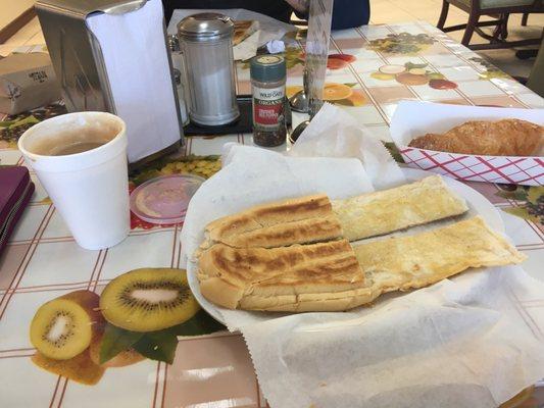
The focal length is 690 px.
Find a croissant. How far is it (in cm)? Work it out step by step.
Position in the image: (487, 139)
Opposite edges: (409, 143), (543, 137)
Apparent size = sqrt((543 - 409)^2 + (143 - 137)^2) = 134 px
Actual size ≈ 11.7 cm
Depth = focal length * actual size / apparent size = 690 * 11.7 / 134 = 60.2 cm
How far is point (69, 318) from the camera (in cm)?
48.1
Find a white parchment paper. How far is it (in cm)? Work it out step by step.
Position in the image: (241, 14)
Opposite edges: (171, 17), (295, 30)
Apparent size = sqrt((295 - 171)^2 + (30 - 17)^2) = 125 px
Actual size ≈ 16.7 cm
Depth = focal length * actual size / apparent size = 690 * 16.7 / 125 = 92.2 cm
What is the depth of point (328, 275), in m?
0.471
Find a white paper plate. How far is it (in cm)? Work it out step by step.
Position in the image: (410, 174)
Opposite edges: (193, 291), (487, 199)
Apparent size = sqrt((487 - 193)^2 + (291 - 199)^2) = 308 px
Actual size ≈ 24.0 cm
Depth = focal length * actual size / apparent size = 690 * 24.0 / 308 = 53.8 cm
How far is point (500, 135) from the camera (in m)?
0.601
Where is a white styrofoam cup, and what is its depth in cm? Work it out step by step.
Position in the image: (85, 177)
Opposite edges: (61, 115), (111, 246)
Apparent size = sqrt((111 - 61)^2 + (246 - 115)^2) = 140 px
Actual size ≈ 10.3 cm
Depth = focal length * actual size / apparent size = 690 * 10.3 / 140 = 50.8 cm
